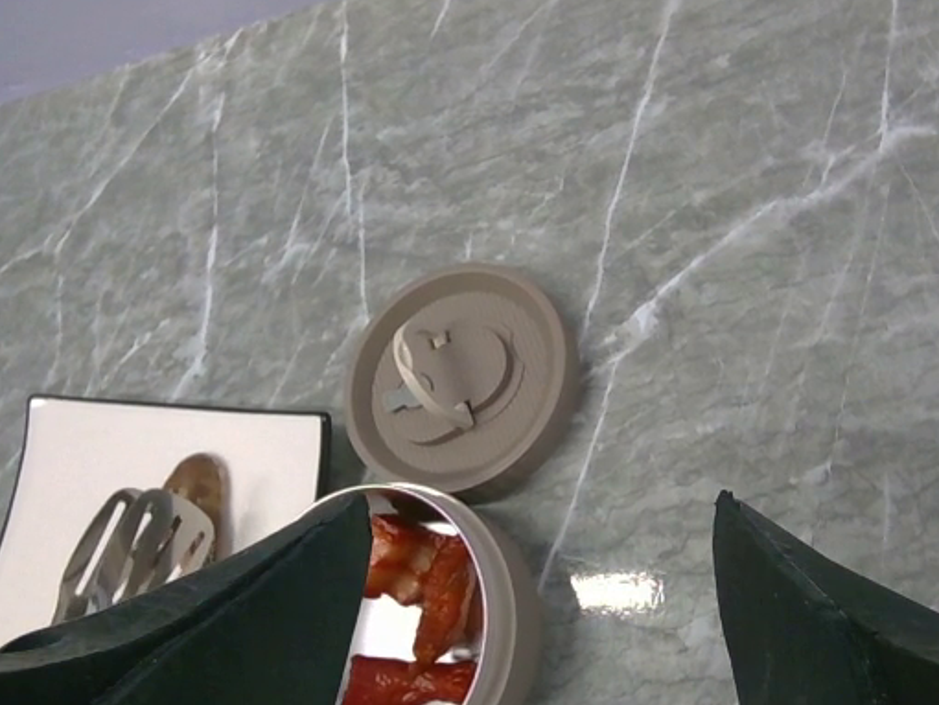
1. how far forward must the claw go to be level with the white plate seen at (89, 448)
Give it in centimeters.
16.3 centimetres
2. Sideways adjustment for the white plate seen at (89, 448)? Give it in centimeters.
left 26.0 centimetres
